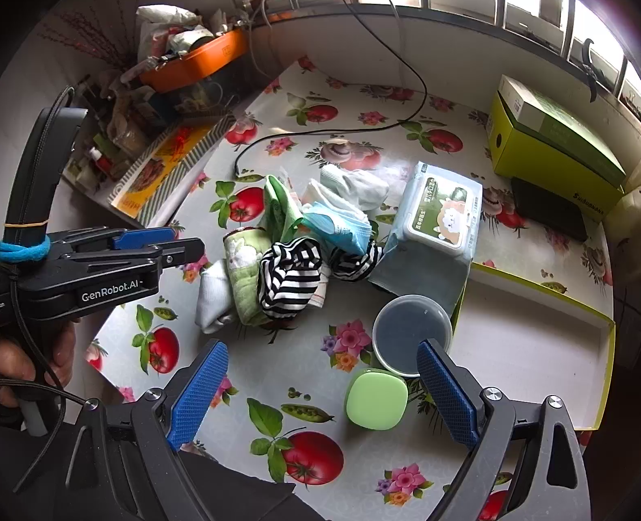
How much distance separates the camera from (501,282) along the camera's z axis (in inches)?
9.13

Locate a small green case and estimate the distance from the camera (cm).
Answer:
(375, 400), 17.3 cm

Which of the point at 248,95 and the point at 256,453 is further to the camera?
the point at 248,95

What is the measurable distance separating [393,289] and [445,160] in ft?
0.830

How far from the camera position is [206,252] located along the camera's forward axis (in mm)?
345

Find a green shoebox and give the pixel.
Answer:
(552,146)

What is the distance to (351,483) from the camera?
0.184m

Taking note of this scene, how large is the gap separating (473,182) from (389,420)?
0.892 ft

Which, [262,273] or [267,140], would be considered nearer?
[262,273]

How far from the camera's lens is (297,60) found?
0.433 meters

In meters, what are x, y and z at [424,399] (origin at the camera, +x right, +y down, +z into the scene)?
(0.108, 0.143, 0.214)

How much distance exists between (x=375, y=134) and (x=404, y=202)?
8.28 inches

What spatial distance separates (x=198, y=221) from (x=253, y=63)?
0.452m

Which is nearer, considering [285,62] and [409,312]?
[409,312]

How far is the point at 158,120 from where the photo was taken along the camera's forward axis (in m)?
0.526

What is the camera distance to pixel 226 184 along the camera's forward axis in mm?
402

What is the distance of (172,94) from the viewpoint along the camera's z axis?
0.481m

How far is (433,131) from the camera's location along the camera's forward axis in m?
0.382

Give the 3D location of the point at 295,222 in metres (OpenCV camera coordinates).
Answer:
(-0.027, -0.041, 0.266)

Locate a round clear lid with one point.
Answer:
(412, 333)
